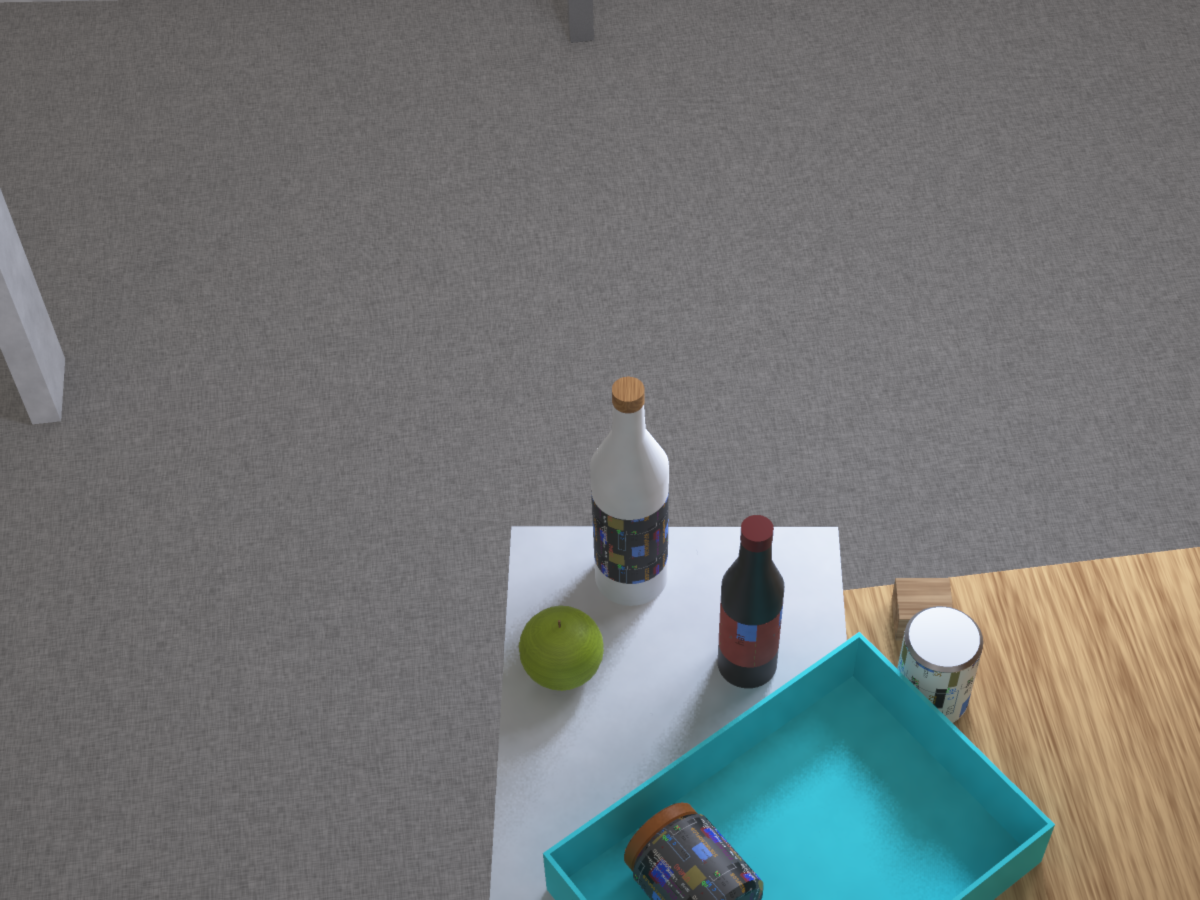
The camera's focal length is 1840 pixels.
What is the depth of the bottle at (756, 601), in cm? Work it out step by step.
True size ≈ 5.8 cm
Edges: (720, 599), (782, 603)
Size in pixels = √((782 − 720)² + (603 − 599)²) = 62 px
Distance from the camera = focal length × true size ÷ size in pixels = 1840 × 5.8 ÷ 62 = 172.1 cm
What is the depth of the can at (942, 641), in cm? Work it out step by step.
True size ≈ 8.9 cm
Edges: (928, 699), (951, 608)
Size in pixels = √((951 − 928)² + (699 − 608)²) = 94 px
Distance from the camera = focal length × true size ÷ size in pixels = 1840 × 8.9 ÷ 94 = 174.2 cm
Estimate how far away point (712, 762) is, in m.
1.752
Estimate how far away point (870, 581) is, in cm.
295.8
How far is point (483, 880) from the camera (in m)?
2.653
